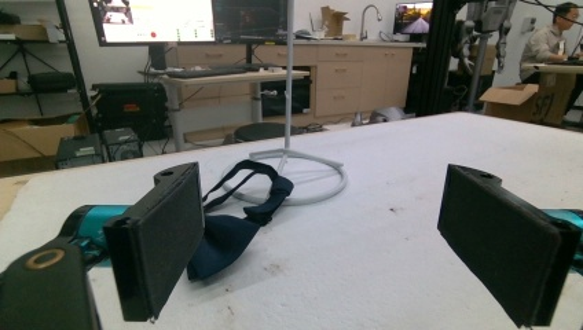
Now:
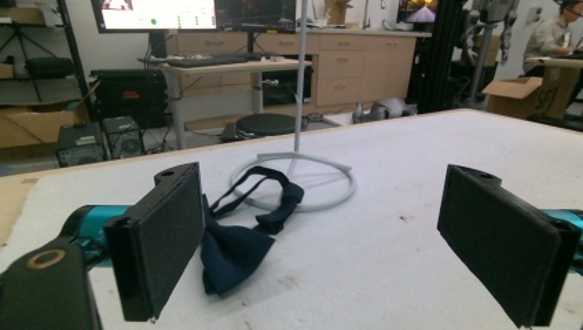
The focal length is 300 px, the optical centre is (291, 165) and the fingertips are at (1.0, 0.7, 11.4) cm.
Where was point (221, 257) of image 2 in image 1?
[206, 245]
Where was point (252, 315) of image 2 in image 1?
[235, 300]
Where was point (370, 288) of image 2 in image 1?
[356, 274]
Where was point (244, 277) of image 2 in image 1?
[227, 263]
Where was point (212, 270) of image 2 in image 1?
[196, 258]
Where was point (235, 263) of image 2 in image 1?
[220, 250]
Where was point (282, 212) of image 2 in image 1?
[270, 204]
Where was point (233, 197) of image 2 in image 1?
[221, 191]
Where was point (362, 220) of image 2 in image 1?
[351, 212]
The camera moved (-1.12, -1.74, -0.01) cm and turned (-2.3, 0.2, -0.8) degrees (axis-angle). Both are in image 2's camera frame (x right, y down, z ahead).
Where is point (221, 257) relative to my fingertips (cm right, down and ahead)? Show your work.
In image 1: (206, 245)
Lens distortion: small
Without the rotation = (206, 245) rotated by (2.3, -0.2, 0.8) degrees = (205, 231)
Shift in y = 231 − 257 = -26 px
Pixels from centre = 231 − 165 = 66 px
Depth = (focal length × move down − pixels from centre × move ahead) / shift = (300 × (-1.74) − 66 × (-0.01)) / (-26) = (-522 − (-0.66)) / (-26) = -521.34 / (-26) = 20.1 cm
Right of the camera = (x − centre x) × depth / focal length = (221 − 291) × 20.1 / 300 = -4.7 cm
Down from the camera = (y − centre y) × depth / focal length = (257 − 165) × 20.1 / 300 = 6.2 cm
Offset = (right, down, depth) − fingertips = (-4.7, 6.2, 20.1) − (1.0, 0.7, 11.4) = (-5.7, 5.5, 8.7) cm
Between the fingers? no
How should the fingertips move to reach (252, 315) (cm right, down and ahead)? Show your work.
In image 1: (235, 300)
Lens distortion: small
Without the rotation = (235, 300) rotated by (2.3, -0.2, 0.8) degrees = (233, 285)
Shift in y = 285 − 315 = -30 px
Pixels from centre = 285 − 165 = 120 px
Depth = (focal length × move down − pixels from centre × move ahead) / shift = (300 × (-1.74) − 120 × (-0.01)) / (-30) = (-522 − (-1.2)) / (-30) = -520.8 / (-30) = 17.4 cm
Right of the camera = (x − centre x) × depth / focal length = (252 − 291) × 17.4 / 300 = -2.3 cm
Down from the camera = (y − centre y) × depth / focal length = (315 − 165) × 17.4 / 300 = 8.7 cm
Offset = (right, down, depth) − fingertips = (-2.3, 8.7, 17.4) − (1.0, 0.7, 11.4) = (-3.3, 8.0, 6.0) cm
Between the fingers? no
